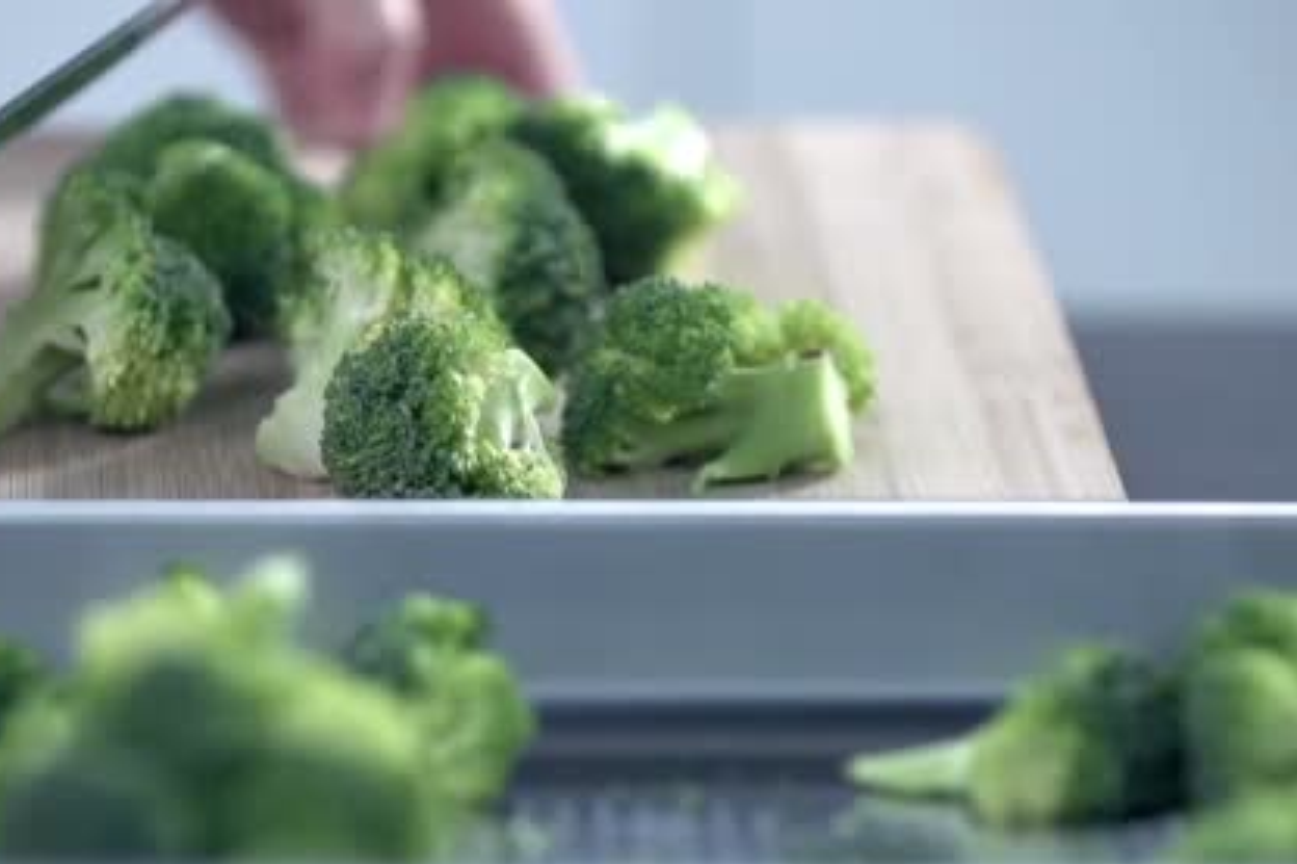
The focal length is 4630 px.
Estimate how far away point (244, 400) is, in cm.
97.3
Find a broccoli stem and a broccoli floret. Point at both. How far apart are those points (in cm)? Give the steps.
Broccoli stem: pixel (918, 771), depth: about 75.2 cm
Broccoli floret: pixel (1058, 750), depth: about 73.1 cm
Offset in the image plane: about 2.1 cm
Depth offset = 75.2 - 73.1 = 2.1 cm
Total distance = sqrt(offset in the image plane^2 + depth offset^2) = sqrt(2.1^2 + 2.1^2) = 3.0 cm
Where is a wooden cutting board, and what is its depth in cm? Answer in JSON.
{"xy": [787, 238], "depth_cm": 111.0}
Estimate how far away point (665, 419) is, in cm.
91.6
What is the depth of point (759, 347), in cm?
93.3
